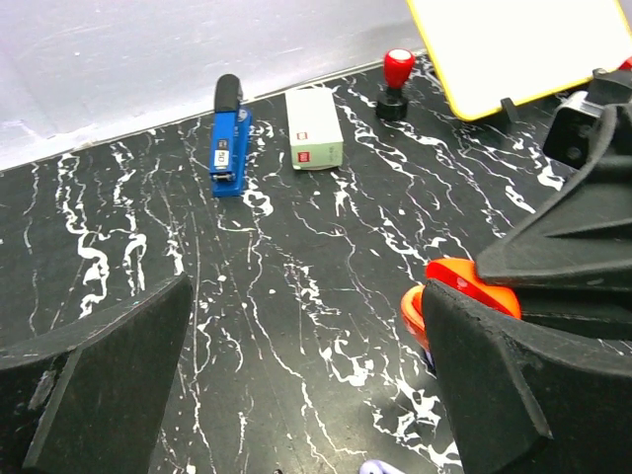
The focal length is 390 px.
the blue stapler seen at 233,118 lateral displacement from the gripper axis: 8.3 centimeters left
forward gap from the jaw tips along the gripper's axis to the white box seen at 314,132: 27.4 centimeters
the white box lateral offset from the gripper axis: 0.6 centimeters right
forward gap from the jaw tips along the gripper's axis to the blue stapler seen at 233,118: 29.1 centimeters
